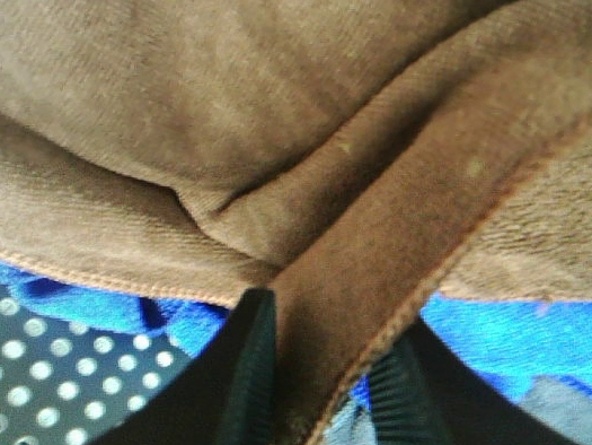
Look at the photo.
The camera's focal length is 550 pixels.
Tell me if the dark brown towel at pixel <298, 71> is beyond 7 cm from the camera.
yes

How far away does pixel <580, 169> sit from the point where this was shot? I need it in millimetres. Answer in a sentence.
The distance from the camera to pixel <580, 169> is 124 mm.

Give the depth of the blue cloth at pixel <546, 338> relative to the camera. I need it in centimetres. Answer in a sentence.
In this image, the depth of the blue cloth at pixel <546, 338> is roughly 15.2 cm.

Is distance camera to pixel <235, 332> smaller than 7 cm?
no

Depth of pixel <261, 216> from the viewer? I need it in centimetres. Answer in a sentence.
From the lens, pixel <261, 216> is about 14.6 cm away.

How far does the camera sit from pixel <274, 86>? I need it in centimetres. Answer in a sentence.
Looking through the camera, pixel <274, 86> is about 13.0 cm away.

